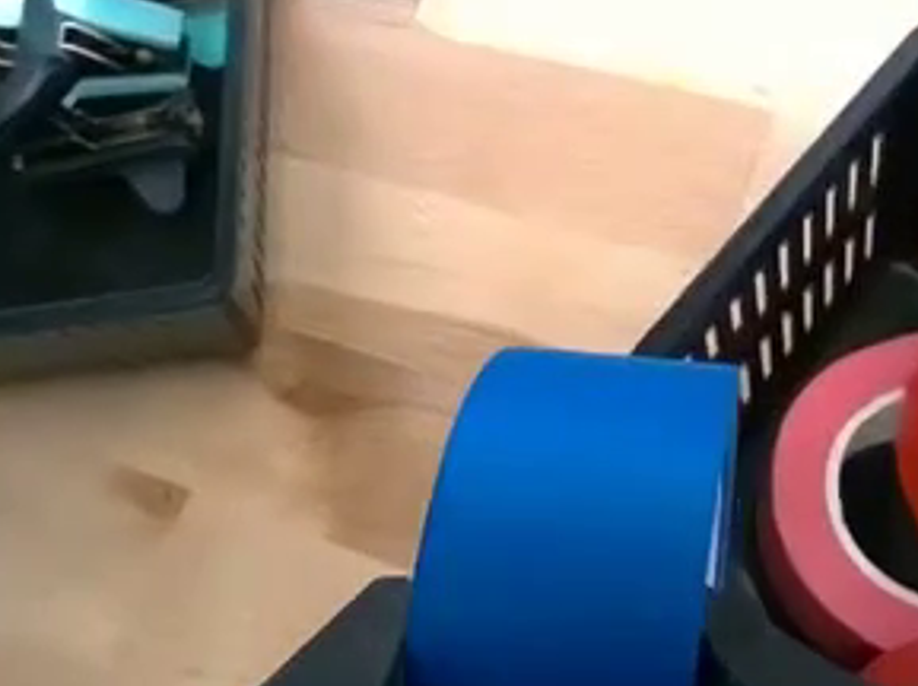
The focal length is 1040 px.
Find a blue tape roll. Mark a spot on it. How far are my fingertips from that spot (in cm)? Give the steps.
Where the fingertips would meet: pixel (554, 636), depth: about 10.9 cm
Blue tape roll: pixel (573, 538), depth: about 8.7 cm
Forward = object depth - fingertip depth = 8.7 - 10.9 = -2.2 cm
Right of the fingertips: about -0.1 cm
Down from the fingertips: about -1.2 cm
Total distance = sqrt(forward^2 + right^2 + down^2) = sqrt((-2.2)^2 + (-0.1)^2 + (-1.2)^2) = 2.5 cm
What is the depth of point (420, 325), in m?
0.240
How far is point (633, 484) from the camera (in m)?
0.089
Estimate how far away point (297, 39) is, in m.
0.273
